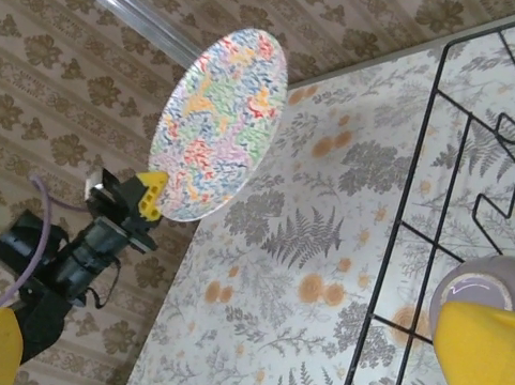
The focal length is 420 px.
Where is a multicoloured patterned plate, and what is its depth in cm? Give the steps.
Position in the image: (217, 123)
Opposite edges: (171, 218), (264, 32)
Size in pixels = sqrt((264 - 171)^2 + (218 - 32)^2) = 208 px
Physical size: about 24.9 cm
Depth = focal length * physical size / size in pixels = 420 * 24.9 / 208 = 50.3 cm
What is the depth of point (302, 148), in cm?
72.7
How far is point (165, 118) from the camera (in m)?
0.613
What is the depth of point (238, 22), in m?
0.808
